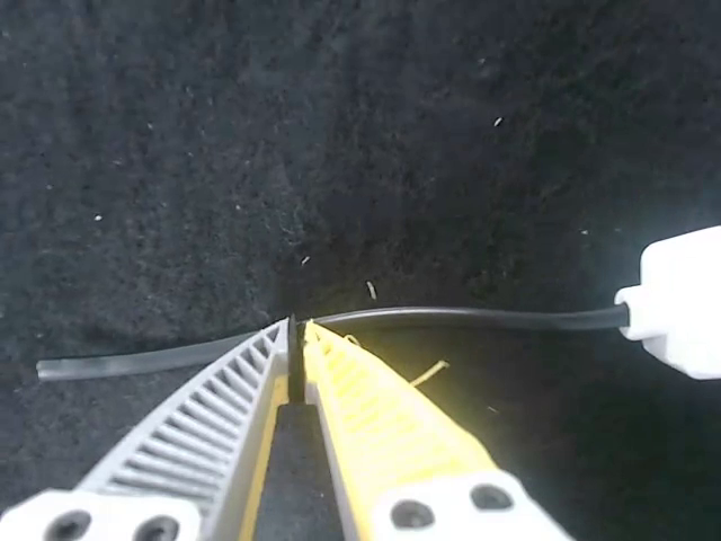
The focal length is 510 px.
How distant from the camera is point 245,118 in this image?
0.110 m

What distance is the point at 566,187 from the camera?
0.113 m

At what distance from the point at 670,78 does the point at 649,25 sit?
0.47 inches

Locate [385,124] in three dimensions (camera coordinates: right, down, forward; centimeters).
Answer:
(0.8, -3.0, 11.0)

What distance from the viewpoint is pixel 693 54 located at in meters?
0.107

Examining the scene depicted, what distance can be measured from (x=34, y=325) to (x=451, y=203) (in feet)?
0.328

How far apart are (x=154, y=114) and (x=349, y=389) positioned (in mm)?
71

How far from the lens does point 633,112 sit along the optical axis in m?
0.110

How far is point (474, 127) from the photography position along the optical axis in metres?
0.110

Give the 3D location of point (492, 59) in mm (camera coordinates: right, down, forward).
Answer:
(30, -43, 107)

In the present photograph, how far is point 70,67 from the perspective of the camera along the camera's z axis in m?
0.108

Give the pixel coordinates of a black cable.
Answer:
(473,317)

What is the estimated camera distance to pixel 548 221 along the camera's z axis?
0.377ft

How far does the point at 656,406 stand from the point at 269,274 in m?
0.098

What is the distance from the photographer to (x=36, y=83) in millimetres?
108
